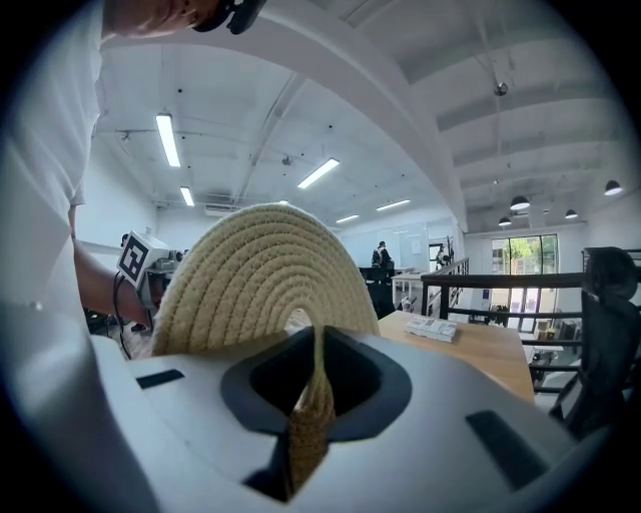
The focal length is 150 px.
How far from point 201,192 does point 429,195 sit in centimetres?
751.6

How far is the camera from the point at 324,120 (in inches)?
85.75

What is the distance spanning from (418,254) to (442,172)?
3.963 metres

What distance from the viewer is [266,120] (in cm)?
184.2

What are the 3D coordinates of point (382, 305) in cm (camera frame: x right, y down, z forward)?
(67.4, 56.1, 152.7)

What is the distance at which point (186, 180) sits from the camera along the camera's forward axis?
305.2 centimetres

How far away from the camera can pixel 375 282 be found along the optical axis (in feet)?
4.903

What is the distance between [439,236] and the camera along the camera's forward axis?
4.344 meters

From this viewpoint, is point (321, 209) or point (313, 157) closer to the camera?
point (313, 157)

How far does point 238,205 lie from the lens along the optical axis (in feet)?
15.942

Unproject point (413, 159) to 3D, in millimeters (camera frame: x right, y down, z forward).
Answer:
(977, -983, 1289)

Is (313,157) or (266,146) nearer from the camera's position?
(266,146)

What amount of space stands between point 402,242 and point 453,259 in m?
2.008

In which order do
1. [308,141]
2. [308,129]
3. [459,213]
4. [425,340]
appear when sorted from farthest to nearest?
[459,213] > [308,141] > [308,129] > [425,340]

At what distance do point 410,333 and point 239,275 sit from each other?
2.877 feet

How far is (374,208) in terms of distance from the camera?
5.927 m

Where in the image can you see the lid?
[265,282]

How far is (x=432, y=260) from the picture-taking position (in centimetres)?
452.2
